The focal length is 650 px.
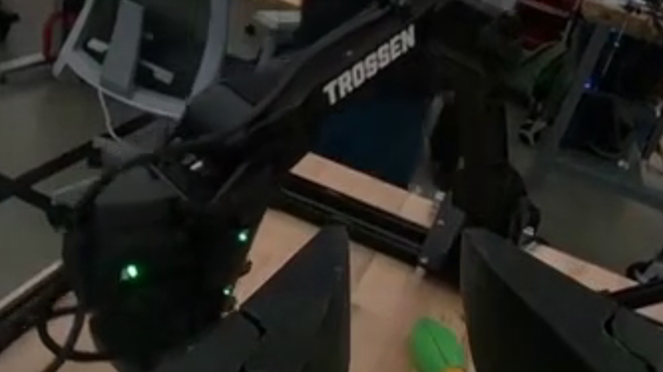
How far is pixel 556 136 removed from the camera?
262.7 centimetres

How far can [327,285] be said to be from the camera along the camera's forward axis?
8.3cm

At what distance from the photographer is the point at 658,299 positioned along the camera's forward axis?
730 mm

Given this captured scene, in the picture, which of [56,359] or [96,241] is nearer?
[96,241]

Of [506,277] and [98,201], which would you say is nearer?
[506,277]

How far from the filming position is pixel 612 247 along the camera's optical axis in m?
2.729

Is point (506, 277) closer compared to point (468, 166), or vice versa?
point (506, 277)

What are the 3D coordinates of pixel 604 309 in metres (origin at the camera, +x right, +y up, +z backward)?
(0.032, -0.014, -0.074)

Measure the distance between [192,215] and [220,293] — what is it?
3.28 inches

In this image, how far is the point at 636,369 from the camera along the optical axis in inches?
2.41

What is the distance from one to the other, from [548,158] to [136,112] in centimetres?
175.1

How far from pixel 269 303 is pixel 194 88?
1.779 meters

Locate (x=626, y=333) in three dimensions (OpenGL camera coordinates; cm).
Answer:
(3.2, -1.6, -6.9)

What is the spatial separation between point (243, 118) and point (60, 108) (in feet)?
8.436

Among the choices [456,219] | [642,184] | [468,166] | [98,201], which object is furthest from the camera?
[642,184]

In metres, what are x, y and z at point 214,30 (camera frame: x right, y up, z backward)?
(-0.311, 0.413, -1.698)

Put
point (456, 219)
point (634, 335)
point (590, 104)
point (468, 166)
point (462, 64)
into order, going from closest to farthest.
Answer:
point (634, 335)
point (462, 64)
point (468, 166)
point (456, 219)
point (590, 104)

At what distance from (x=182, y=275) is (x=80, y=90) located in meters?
2.730

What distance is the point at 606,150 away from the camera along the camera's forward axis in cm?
296.1

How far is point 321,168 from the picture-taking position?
0.995 m

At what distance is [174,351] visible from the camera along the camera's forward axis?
1.487 ft

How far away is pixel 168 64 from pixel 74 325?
4.267ft

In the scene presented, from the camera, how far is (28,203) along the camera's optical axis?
7.045ft
